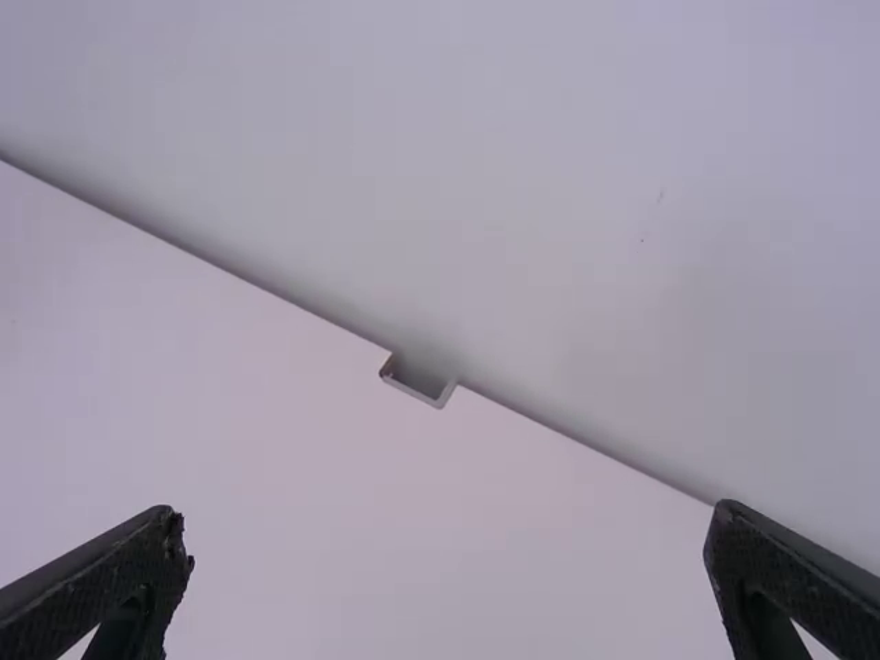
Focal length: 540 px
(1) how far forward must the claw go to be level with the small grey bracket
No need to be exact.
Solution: 37 cm.
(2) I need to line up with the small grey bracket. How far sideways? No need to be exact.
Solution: Left by 3 cm.
